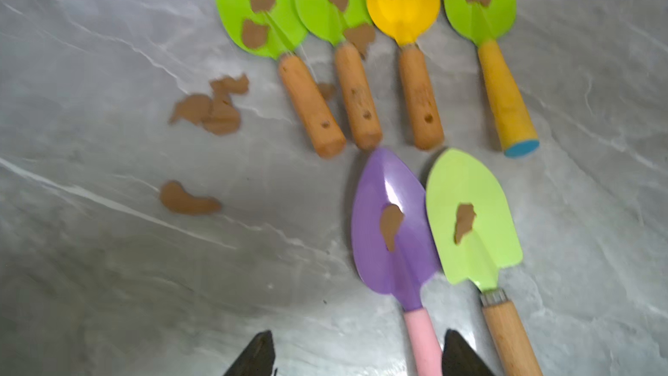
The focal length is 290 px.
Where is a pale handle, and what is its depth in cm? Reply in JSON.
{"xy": [322, 129], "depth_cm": 19.8}
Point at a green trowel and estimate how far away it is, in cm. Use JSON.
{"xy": [468, 209], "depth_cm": 23.3}
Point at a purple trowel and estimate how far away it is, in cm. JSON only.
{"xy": [394, 249], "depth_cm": 22.0}
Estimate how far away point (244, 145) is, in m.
0.224
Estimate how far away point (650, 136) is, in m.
0.275
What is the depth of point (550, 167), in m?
0.255
